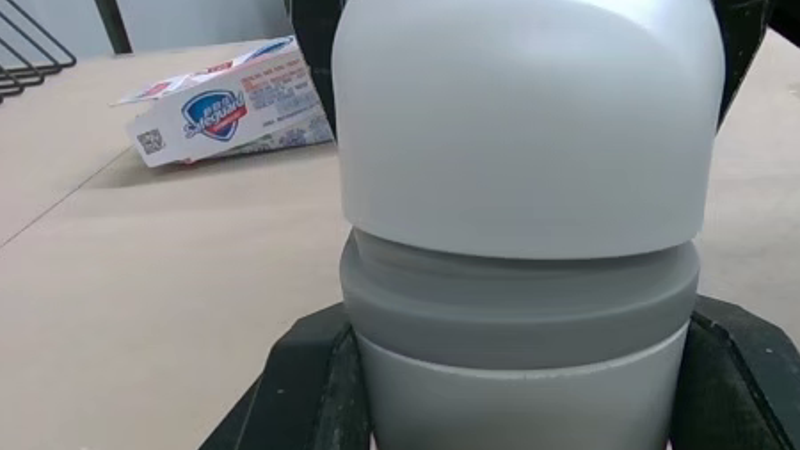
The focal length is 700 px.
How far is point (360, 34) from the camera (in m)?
0.068
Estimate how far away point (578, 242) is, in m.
0.064
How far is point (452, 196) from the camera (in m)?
0.064
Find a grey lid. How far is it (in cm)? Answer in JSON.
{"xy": [434, 308], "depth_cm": 6.9}
